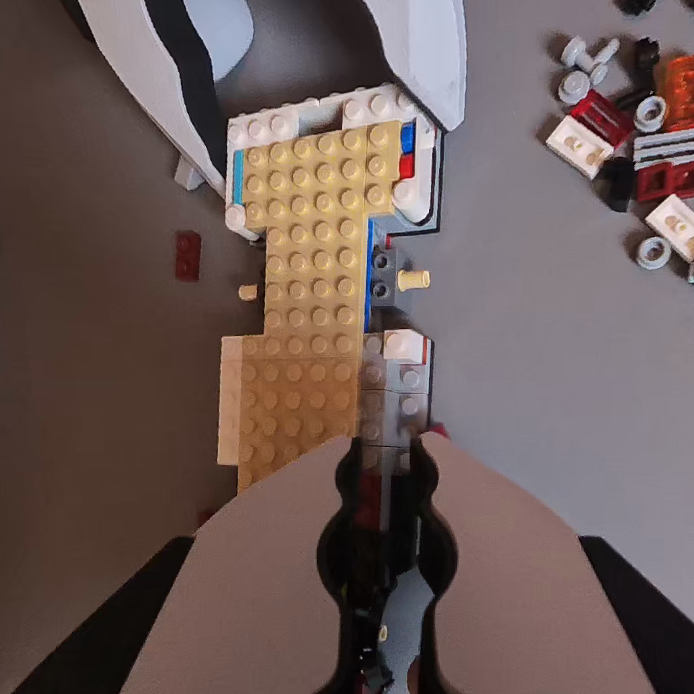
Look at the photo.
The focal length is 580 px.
**So how much further back is point (194, 195) than point (510, 83), then?
(1) 0.049 m
(2) 0.128 m
(3) 0.079 m
(4) 0.031 m**
1

**Find the real distance, not the image one, between point (540, 458) and point (387, 511).
(1) 0.079 m
(2) 0.027 m
(3) 0.046 m
(4) 0.136 m**
3

**How distant is point (83, 87) from point (132, 329)?
(1) 0.185 m
(2) 0.099 m
(3) 0.345 m
(4) 0.053 m**
2

**In this picture, how far from the camera is point (452, 328)?
(1) 0.177 m
(2) 0.284 m
(3) 0.454 m**
1

**Please report the distance between the lens and point (387, 511).
(1) 0.097 m
(2) 0.264 m
(3) 0.160 m**
3

**Is it more than 0.1 m from the camera to point (132, 329)?
(1) No
(2) Yes**
2

**Can you tell if point (540, 458) is more than 0.1 m away from the camera?
(1) Yes
(2) No**
1

**How far away from the viewer does point (83, 87) sit?
(1) 0.971 m
(2) 0.267 m
(3) 1.853 m
(4) 0.509 m**
2

